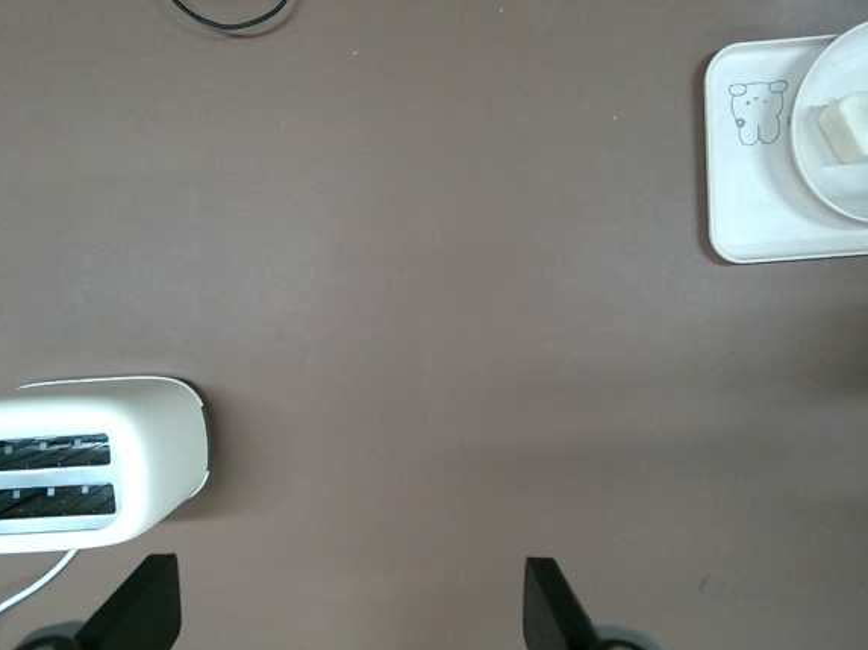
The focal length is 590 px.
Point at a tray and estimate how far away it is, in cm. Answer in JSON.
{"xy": [768, 218], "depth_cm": 61.0}
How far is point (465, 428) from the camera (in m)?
0.633
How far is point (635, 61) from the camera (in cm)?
60.3
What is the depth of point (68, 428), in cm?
49.0
